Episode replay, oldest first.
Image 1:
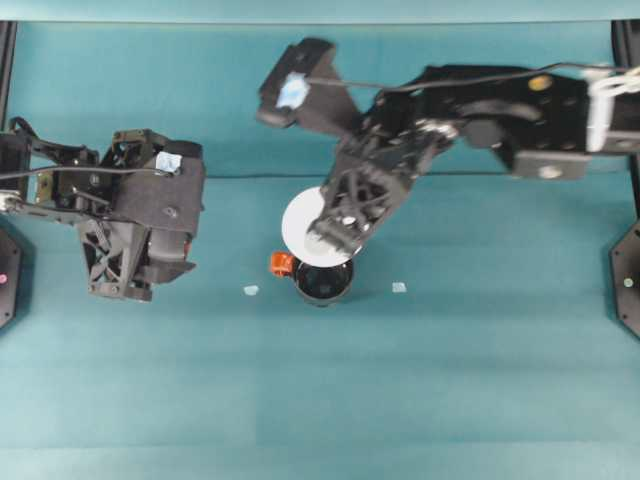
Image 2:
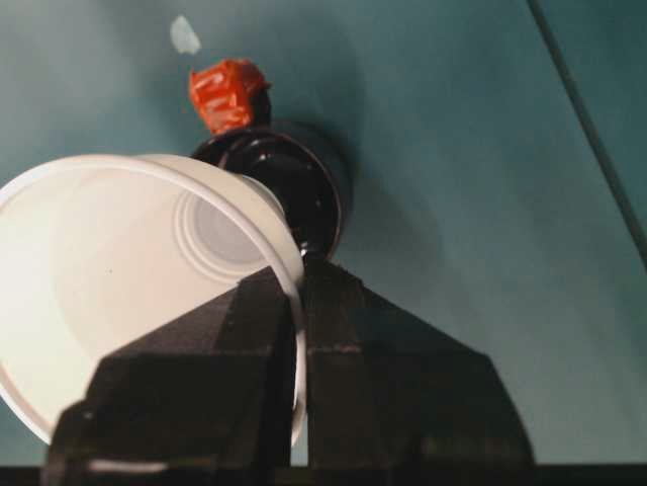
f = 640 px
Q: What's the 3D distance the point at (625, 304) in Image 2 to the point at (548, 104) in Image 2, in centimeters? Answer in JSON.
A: {"estimate_cm": 10.9}
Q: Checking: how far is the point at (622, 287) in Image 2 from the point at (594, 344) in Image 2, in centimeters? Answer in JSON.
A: {"estimate_cm": 3.3}
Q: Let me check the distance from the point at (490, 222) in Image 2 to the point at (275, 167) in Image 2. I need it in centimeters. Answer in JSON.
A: {"estimate_cm": 11.0}
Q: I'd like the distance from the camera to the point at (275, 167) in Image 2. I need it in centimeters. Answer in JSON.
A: {"estimate_cm": 29.8}
